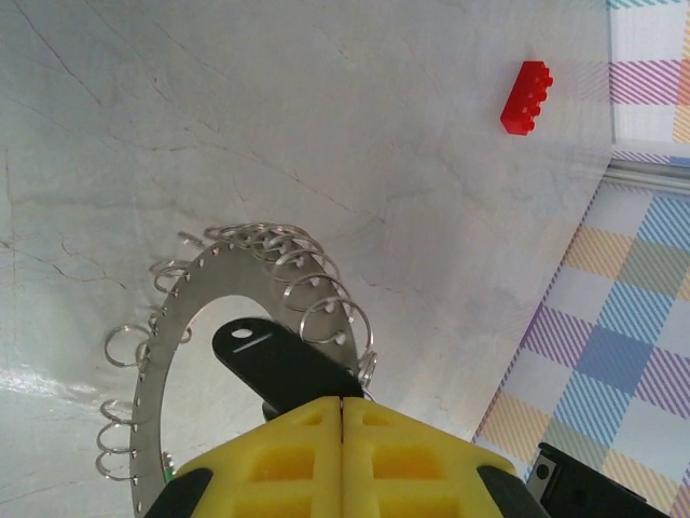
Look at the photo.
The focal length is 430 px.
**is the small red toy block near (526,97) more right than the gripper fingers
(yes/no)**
Yes

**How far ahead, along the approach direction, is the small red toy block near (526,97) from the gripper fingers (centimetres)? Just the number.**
37.0

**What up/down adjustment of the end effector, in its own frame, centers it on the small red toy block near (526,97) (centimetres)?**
up 3.5

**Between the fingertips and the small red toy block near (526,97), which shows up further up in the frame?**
The small red toy block near (526,97)

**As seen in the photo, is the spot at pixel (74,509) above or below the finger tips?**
Below

